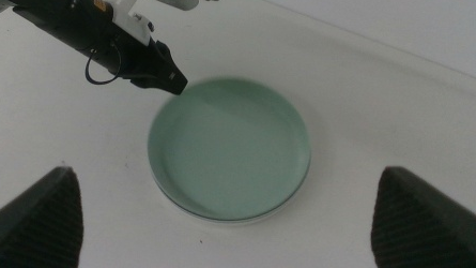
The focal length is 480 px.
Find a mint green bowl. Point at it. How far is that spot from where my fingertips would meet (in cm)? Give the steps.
Where the fingertips would meet: at (229, 203), depth ~ 11.9 cm
Mint green bowl: at (229, 151), depth ~ 57.0 cm
Ahead = object depth - fingertip depth = 57.0 - 11.9 = 45.1 cm
Right of the fingertips ~ 2.5 cm
Down from the fingertips ~ 5.9 cm
Distance = sqrt(ahead**2 + right**2 + down**2) = sqrt(45.1**2 + 2.5**2 + 5.9**2) = 45.6 cm
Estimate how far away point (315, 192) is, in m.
0.539
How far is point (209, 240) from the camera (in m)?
0.507
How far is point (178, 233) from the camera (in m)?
0.515
